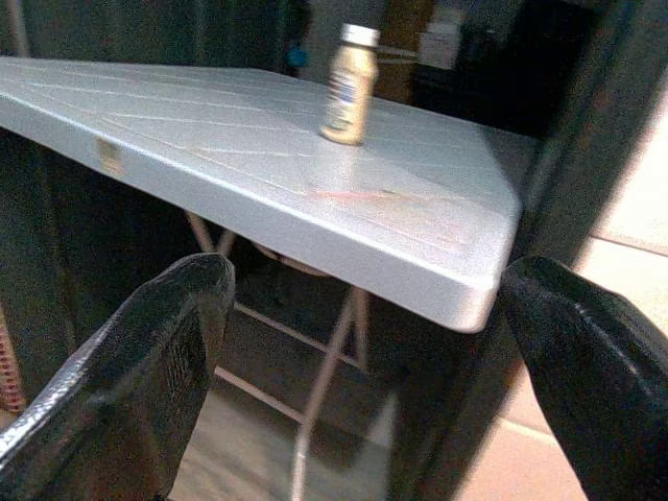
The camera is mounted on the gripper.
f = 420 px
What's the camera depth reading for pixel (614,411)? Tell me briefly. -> Depth: 6.4 cm.
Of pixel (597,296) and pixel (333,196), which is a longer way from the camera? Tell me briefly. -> That would be pixel (333,196).
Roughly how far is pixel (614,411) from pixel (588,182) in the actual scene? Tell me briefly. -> I'd say 34.2 cm.
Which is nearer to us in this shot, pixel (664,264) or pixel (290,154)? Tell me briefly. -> Pixel (664,264), by the look of it.
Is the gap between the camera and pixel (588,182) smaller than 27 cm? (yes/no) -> no
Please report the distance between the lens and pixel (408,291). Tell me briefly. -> That's 30.6 cm.
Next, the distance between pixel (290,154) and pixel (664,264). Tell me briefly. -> I'd say 36.2 cm.
